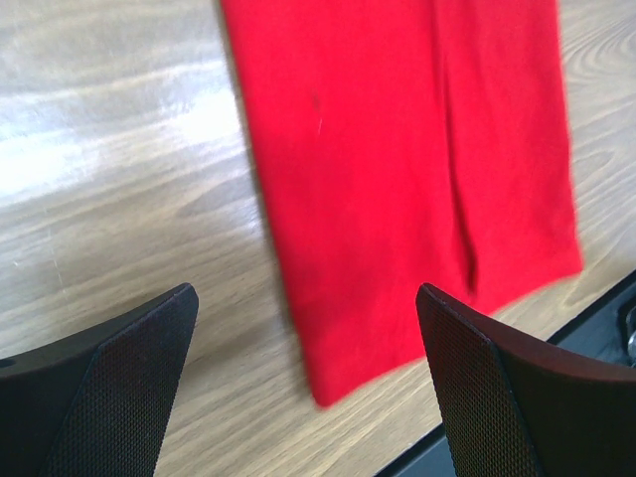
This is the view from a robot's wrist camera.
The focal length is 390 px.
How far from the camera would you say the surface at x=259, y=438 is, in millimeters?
188
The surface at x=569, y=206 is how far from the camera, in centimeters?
28.8
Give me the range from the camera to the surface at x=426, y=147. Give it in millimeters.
217
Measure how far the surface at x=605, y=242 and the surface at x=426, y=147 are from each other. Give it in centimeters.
21.3
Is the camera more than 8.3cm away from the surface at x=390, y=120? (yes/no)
Yes
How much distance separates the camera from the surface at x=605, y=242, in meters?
0.320
